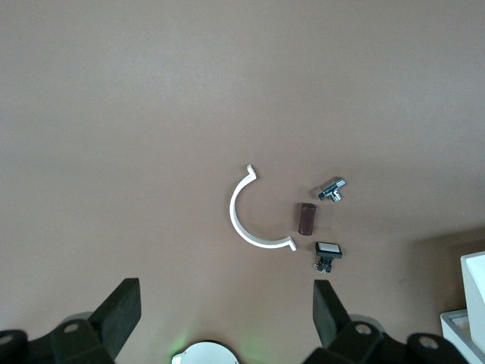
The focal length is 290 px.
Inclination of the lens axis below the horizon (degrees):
75
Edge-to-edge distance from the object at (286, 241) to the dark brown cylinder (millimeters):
20
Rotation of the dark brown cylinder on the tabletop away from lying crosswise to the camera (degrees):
84
